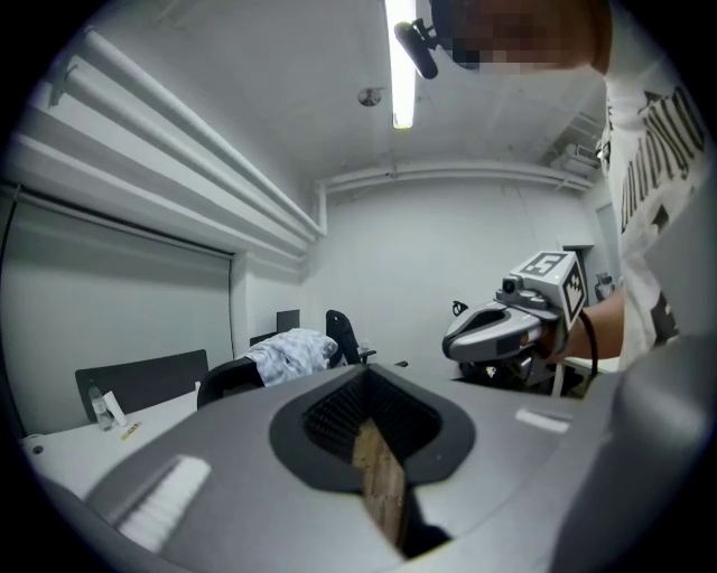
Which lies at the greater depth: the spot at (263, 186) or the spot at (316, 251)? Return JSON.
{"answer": "spot at (316, 251)"}
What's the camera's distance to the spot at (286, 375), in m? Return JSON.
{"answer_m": 0.27}
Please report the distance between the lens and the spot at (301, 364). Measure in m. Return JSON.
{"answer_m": 0.28}
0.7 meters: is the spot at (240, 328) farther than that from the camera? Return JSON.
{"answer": true}
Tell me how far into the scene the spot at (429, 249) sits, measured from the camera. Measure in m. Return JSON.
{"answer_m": 2.05}
